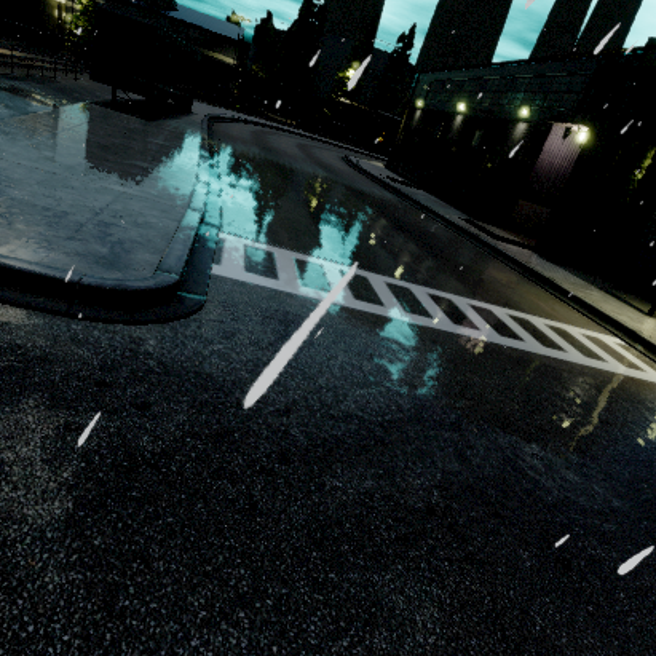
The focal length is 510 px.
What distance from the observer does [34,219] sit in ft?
25.0

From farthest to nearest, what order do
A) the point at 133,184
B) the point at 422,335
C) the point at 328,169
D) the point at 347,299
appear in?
1. the point at 328,169
2. the point at 133,184
3. the point at 347,299
4. the point at 422,335

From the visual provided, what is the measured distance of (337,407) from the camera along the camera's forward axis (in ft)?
18.8

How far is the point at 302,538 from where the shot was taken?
369cm

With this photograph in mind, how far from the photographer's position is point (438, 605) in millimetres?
3473

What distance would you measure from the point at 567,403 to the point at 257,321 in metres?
5.04

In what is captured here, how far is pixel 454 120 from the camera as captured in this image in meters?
36.8

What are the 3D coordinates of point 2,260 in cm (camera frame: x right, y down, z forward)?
(-374, -74, 593)

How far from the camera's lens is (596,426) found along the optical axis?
756 cm

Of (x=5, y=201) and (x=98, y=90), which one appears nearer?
(x=5, y=201)

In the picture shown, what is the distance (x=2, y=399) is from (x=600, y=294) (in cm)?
1855

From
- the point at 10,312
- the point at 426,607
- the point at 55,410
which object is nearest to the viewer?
the point at 426,607

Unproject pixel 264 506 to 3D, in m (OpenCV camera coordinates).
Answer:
(-0.51, 1.42, 3.89)

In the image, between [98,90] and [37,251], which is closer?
[37,251]

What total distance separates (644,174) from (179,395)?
22.3 metres

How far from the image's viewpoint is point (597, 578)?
14.1 ft

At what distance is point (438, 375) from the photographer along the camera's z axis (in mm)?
7524

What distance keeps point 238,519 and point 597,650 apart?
283 centimetres

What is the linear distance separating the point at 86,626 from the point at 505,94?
33626 mm

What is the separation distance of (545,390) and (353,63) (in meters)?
78.3

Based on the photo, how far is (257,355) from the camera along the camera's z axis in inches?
250

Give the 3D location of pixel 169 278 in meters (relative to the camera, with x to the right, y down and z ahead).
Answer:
(-2.15, -0.64, 7.03)

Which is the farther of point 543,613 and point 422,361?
point 422,361
